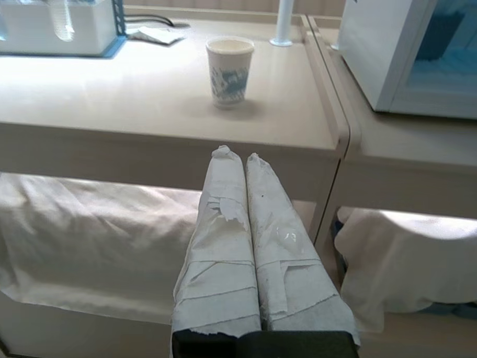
The overall length of the cup works out to 10.6 centimetres.
The estimated width of the cup is 6.2 centimetres.
